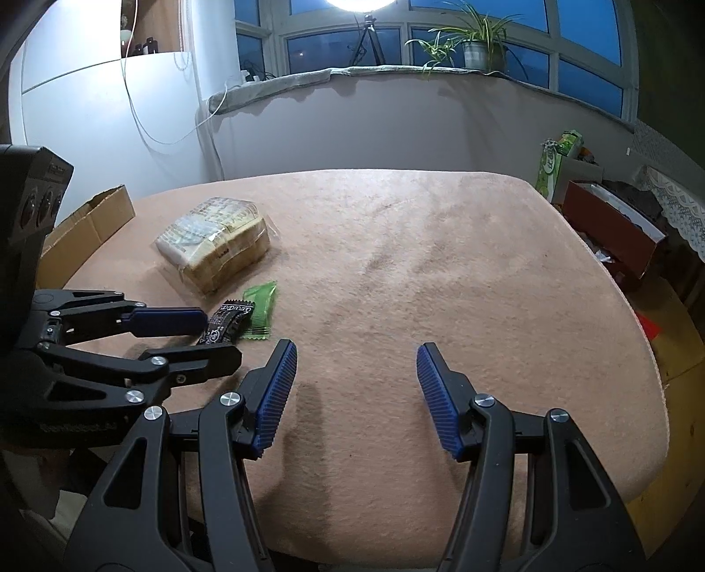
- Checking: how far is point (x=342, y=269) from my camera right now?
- 20.1 centimetres
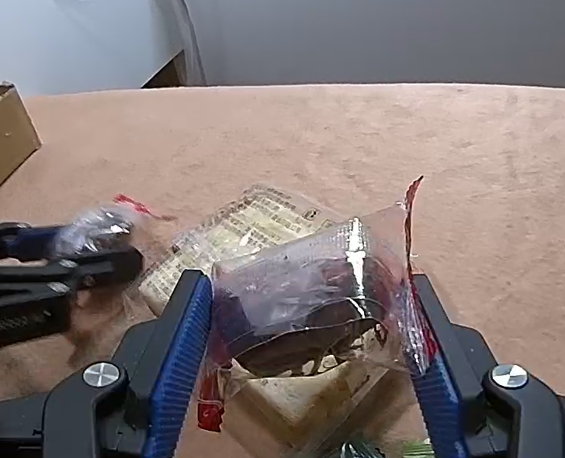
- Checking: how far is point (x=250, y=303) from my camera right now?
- 10.9 centimetres
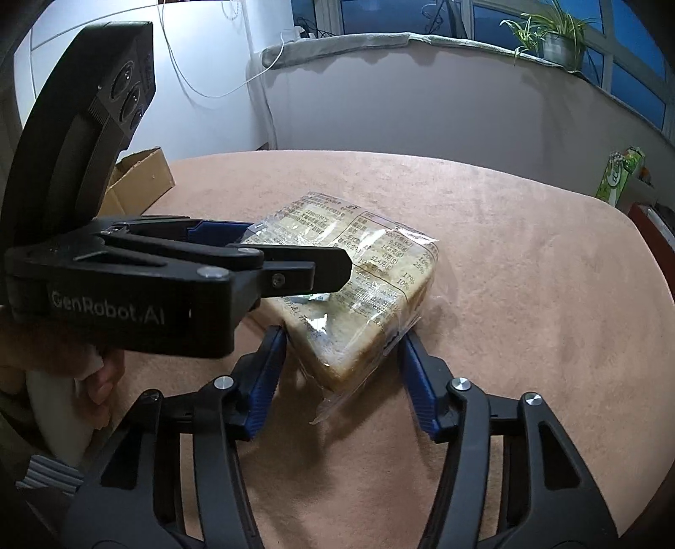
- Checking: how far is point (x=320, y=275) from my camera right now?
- 10.1 centimetres
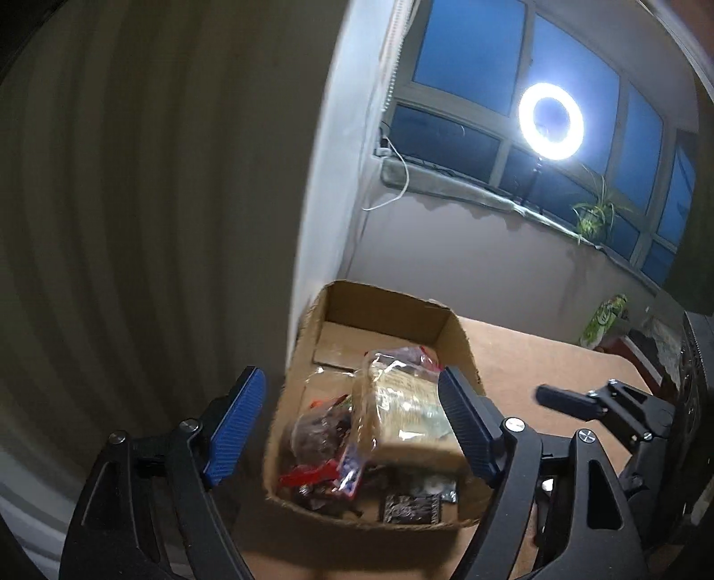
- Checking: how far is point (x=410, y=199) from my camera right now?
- 74.5 centimetres
